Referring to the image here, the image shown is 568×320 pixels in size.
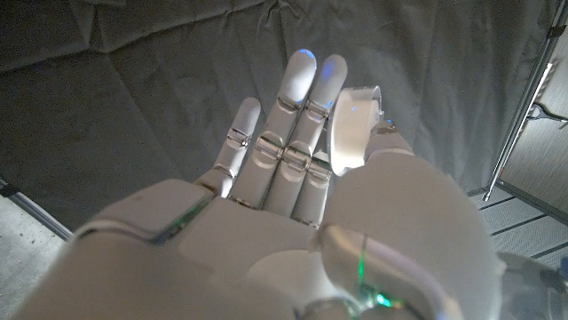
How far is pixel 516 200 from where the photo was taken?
1693mm

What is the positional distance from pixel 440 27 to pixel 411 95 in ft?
0.55

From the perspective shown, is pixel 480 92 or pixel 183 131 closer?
pixel 183 131

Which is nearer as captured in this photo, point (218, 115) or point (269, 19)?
point (269, 19)

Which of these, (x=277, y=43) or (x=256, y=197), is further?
(x=277, y=43)

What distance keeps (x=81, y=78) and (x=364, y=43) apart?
0.67m

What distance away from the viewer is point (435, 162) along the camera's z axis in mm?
746

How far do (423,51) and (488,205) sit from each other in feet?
6.17

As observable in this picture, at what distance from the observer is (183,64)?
1.527ft

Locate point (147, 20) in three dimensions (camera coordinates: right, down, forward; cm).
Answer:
(-29.6, -28.6, 41.7)

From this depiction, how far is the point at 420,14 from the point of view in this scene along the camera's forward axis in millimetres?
511

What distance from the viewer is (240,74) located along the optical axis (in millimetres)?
500

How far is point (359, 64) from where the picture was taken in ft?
1.77

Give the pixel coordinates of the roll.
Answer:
(352,133)

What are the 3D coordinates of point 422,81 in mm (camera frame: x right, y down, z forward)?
(405, -239, 593)

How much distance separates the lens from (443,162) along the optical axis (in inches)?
29.69

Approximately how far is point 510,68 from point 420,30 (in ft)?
1.22

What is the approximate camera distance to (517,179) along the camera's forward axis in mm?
1663
